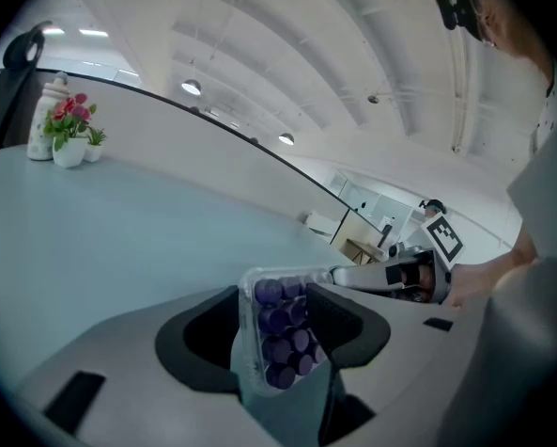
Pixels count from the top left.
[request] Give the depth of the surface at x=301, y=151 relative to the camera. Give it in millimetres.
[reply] 5027 millimetres
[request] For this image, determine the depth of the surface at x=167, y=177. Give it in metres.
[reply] 0.398 metres
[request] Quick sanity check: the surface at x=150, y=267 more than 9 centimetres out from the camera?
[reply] yes
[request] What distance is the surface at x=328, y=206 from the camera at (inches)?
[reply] 38.1 inches
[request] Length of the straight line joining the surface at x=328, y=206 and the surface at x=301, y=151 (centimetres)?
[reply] 488.3 centimetres
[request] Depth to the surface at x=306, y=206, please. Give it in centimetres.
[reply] 85.1 centimetres
